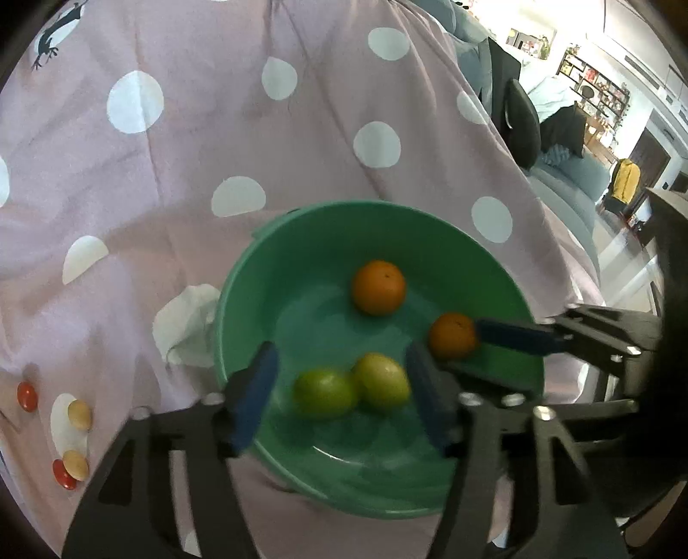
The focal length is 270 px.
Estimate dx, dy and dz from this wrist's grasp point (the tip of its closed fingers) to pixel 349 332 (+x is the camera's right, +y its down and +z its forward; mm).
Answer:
(4, 6, 81)

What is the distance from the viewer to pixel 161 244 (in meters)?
0.231

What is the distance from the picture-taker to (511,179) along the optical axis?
314 millimetres

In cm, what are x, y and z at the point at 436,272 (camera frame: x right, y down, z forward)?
(7.9, -0.8, 21.9)

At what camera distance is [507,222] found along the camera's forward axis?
0.323 m

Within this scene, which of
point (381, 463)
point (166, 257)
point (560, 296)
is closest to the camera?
point (381, 463)

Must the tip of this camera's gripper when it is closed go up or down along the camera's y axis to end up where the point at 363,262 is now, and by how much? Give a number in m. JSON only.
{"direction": "up", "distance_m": 0.051}

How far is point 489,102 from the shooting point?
598 millimetres

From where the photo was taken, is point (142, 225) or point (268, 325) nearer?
point (268, 325)

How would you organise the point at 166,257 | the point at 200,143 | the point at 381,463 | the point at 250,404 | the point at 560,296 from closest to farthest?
the point at 250,404 < the point at 381,463 < the point at 166,257 < the point at 200,143 < the point at 560,296

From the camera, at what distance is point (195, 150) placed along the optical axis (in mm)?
246

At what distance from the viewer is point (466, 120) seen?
0.315 meters

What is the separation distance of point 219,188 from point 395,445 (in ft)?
1.056

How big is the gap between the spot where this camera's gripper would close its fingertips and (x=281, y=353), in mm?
75

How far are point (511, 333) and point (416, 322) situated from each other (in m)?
0.099

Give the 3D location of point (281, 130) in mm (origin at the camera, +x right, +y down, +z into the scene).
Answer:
(-84, -201, 302)

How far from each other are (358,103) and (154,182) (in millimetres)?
281

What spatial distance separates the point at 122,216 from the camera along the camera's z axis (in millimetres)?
211

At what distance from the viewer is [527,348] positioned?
0.413ft

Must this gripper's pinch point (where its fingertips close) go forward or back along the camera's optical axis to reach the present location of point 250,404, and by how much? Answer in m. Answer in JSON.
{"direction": "back", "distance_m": 0.052}

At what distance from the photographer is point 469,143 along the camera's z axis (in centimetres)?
32.0

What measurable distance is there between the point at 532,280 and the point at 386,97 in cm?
32.7

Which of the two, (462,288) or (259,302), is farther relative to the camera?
(462,288)

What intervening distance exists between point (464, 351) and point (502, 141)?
35.0 centimetres

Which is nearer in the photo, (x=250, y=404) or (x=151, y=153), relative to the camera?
(x=250, y=404)

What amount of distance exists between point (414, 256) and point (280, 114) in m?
0.264

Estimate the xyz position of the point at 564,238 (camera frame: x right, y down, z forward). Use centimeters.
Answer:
(41.7, -8.1, 36.7)
